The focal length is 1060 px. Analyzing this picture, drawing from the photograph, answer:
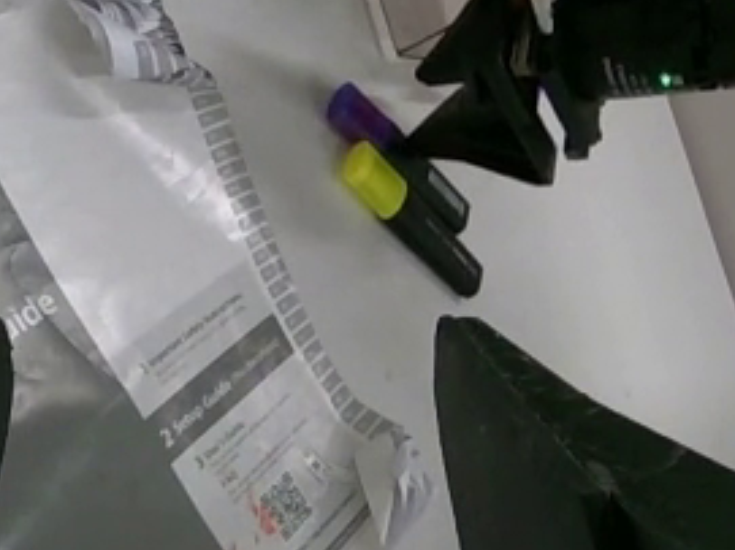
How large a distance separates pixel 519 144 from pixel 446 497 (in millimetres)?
170

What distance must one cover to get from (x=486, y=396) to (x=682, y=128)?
2.756 feet

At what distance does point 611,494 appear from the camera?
8.6 centimetres

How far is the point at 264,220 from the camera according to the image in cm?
43.5

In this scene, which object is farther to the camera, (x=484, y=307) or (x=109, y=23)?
(x=484, y=307)

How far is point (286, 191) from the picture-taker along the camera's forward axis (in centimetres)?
49.5

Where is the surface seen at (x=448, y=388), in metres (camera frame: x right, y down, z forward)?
(0.010, 0.015, 0.144)

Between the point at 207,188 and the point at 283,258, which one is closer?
the point at 207,188

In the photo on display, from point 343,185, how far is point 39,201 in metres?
0.193

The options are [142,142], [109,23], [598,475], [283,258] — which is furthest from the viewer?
[283,258]

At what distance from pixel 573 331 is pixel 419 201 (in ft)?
0.545

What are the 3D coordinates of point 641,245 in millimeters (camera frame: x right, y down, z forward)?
(191, -22, 773)

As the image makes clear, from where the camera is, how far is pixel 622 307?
2.362ft

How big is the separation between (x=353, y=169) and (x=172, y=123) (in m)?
0.135

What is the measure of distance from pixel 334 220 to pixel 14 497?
228 mm

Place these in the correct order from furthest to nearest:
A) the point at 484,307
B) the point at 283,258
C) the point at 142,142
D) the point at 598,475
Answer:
1. the point at 484,307
2. the point at 283,258
3. the point at 142,142
4. the point at 598,475

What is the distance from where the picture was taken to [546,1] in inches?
17.19

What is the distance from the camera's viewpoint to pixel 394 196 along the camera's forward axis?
1.739 ft

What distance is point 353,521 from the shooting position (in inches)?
16.84

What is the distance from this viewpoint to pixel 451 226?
567 millimetres

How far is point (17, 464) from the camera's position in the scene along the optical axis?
0.336m

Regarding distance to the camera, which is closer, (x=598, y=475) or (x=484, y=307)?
(x=598, y=475)

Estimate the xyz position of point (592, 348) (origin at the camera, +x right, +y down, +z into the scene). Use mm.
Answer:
(136, 44, 674)
